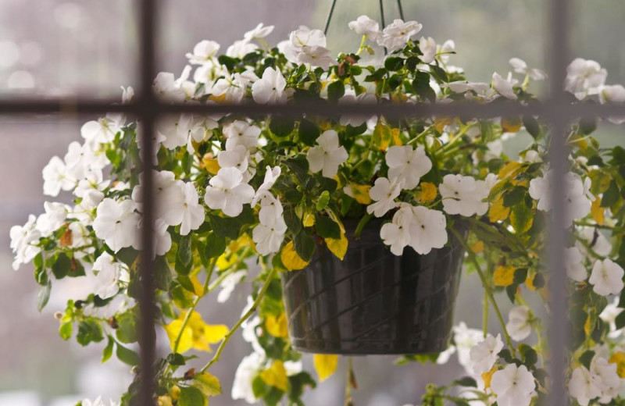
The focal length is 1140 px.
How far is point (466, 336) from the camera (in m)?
1.724
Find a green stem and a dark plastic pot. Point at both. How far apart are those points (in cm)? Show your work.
Green stem: pixel (487, 290), depth ≈ 145.4 cm
Dark plastic pot: pixel (373, 298), depth ≈ 135.5 cm
Gap in the image plane ≈ 15.1 cm
Depth gap = 145.4 − 135.5 = 9.9 cm
Total distance = √(gap in the image plane² + depth gap²) = √(15.1² + 9.9²) = 18.1 cm
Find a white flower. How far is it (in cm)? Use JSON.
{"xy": [25, 242], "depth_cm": 137.9}
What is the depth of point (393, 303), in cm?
135.8
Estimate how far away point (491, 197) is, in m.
1.346
